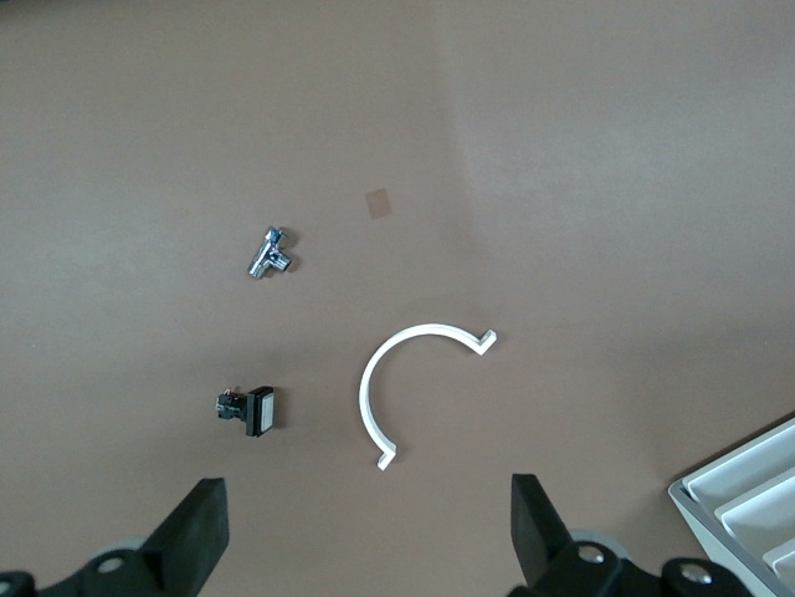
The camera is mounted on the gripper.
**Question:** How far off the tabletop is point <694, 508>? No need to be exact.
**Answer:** Relative to the tabletop, the height of point <694, 508> is 2 in.

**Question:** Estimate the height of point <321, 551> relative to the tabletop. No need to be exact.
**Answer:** Relative to the tabletop, the height of point <321, 551> is 0 in.

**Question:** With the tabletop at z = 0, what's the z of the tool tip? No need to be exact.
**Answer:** The fingertips are 15 in off the tabletop.

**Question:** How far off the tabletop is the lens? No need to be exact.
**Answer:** The lens's height over the tabletop is 21 in.

